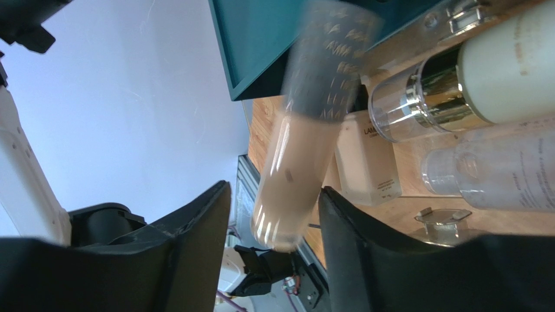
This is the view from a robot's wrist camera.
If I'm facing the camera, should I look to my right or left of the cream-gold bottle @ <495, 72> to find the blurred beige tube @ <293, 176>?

right

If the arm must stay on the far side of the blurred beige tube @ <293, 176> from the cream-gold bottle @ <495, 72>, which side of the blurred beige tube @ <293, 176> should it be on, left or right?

left

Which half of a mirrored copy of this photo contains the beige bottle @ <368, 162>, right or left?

left

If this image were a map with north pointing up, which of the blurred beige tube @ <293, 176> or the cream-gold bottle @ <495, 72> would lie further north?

the cream-gold bottle

